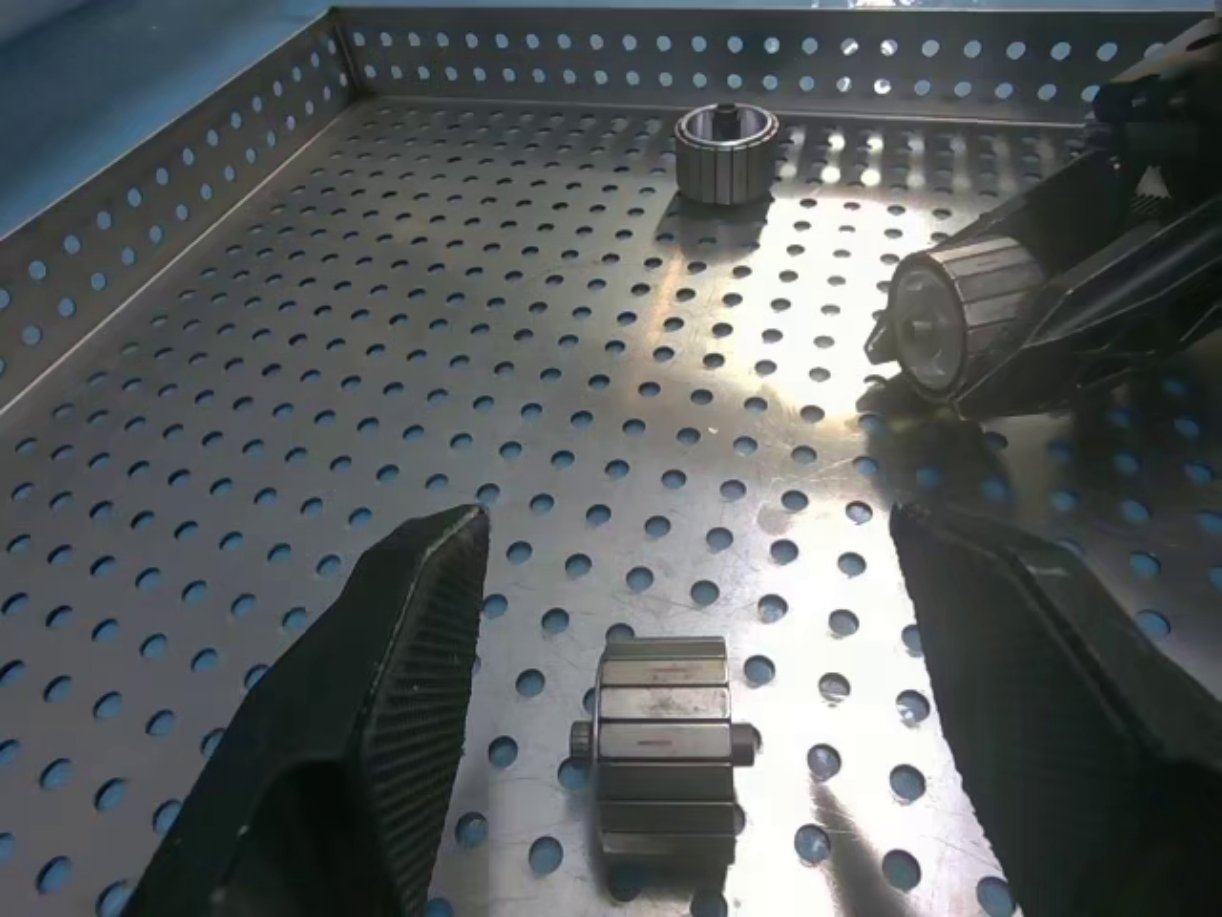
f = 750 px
object width the metal roller seen at (722,142)	33 mm
the metal roller seen at (722,142) depth estimate	248 mm
